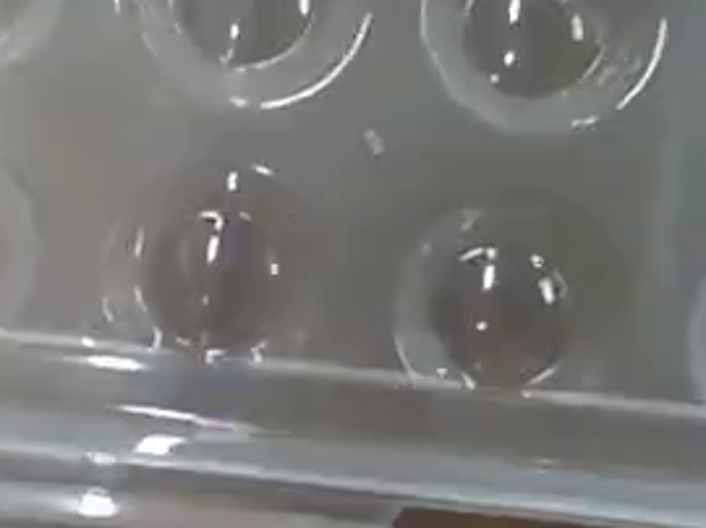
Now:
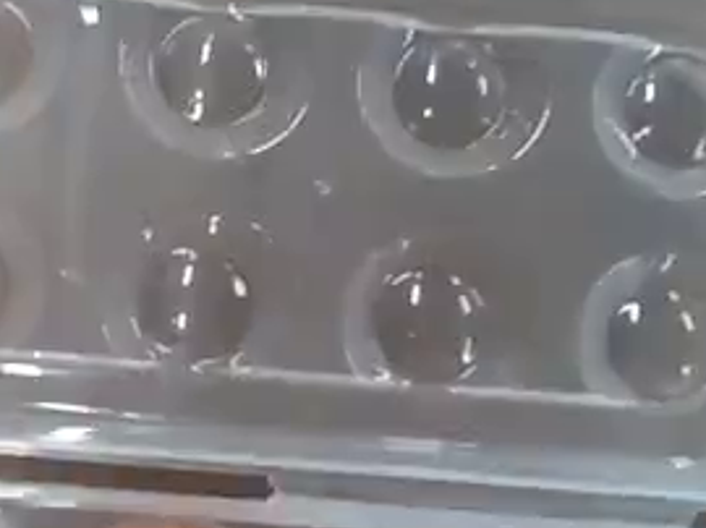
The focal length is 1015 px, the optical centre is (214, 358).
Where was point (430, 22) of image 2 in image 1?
out of view
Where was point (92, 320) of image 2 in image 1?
[671, 359]
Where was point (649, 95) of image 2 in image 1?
out of view
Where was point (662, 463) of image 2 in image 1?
out of view
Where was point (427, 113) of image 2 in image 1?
out of view
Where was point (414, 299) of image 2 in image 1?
out of view
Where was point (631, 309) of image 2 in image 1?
out of view
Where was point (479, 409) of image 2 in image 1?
out of view
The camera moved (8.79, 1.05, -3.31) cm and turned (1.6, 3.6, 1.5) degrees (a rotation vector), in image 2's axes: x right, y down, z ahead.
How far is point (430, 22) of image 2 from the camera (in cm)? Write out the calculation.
In image 1: out of view, so can't triangulate
Depth by eye ~ 20.0 cm
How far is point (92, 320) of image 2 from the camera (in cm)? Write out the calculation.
In image 1: (671, 359)
Lens distortion: small
With the camera's turn undone = (671, 359) rotated by (-1.6, -3.6, -1.5) degrees = (597, 376)
Parallax in x = 597 - 92 = 505 px
Pixels from centre = 597 - 214 = 383 px
Depth = (focal length * move right - pixels from centre * move ahead) / parallax = (1015 * 8.79 - 383 * (-3.31)) / 505 = (8921.85 - (-1267.73)) / 505 = 10189.58 / 505 = 20.2 cm
